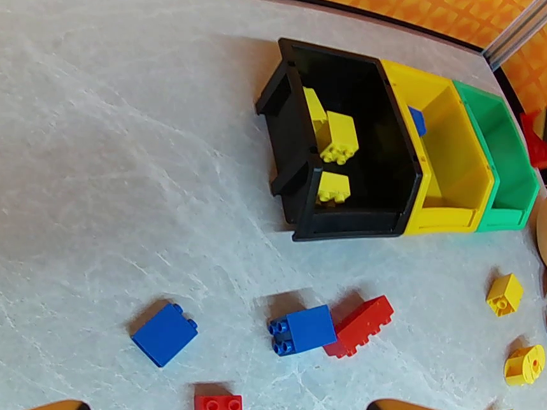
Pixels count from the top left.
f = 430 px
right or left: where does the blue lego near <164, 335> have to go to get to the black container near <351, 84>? right
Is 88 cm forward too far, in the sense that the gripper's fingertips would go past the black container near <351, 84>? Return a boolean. true
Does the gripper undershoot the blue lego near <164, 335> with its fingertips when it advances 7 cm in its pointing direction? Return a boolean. true
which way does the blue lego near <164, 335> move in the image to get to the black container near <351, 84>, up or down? up
